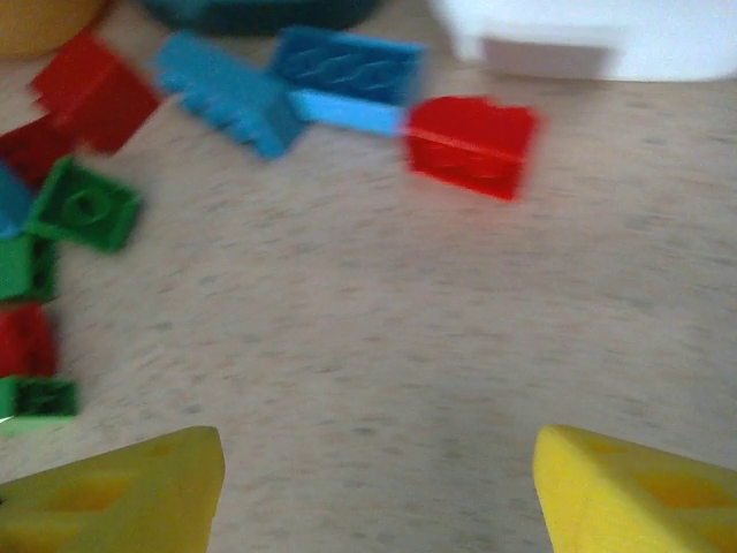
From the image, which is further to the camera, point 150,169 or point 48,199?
point 150,169

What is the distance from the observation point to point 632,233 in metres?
0.17

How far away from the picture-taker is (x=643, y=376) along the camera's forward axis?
0.509ft

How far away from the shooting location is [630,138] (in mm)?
180

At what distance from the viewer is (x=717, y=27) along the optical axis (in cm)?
14.6

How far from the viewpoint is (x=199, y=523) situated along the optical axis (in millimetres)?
83

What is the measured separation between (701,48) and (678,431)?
0.13 m

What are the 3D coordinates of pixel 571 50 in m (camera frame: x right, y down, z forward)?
(0.075, -0.086, 0.167)

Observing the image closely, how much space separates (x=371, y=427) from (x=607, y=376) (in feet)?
0.28

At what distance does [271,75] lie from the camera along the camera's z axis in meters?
0.19

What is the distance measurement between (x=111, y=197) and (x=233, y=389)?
10.1 cm

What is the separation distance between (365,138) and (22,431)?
0.635 feet

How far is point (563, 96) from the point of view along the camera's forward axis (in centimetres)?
19.0

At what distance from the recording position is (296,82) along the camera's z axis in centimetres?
19.1

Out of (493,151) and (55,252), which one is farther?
(55,252)

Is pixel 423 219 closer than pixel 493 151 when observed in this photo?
No

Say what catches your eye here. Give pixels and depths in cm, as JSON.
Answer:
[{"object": "lone red brick", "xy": [470, 144], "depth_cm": 15.6}]

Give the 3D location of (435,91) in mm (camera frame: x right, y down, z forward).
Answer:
(29, -85, 201)
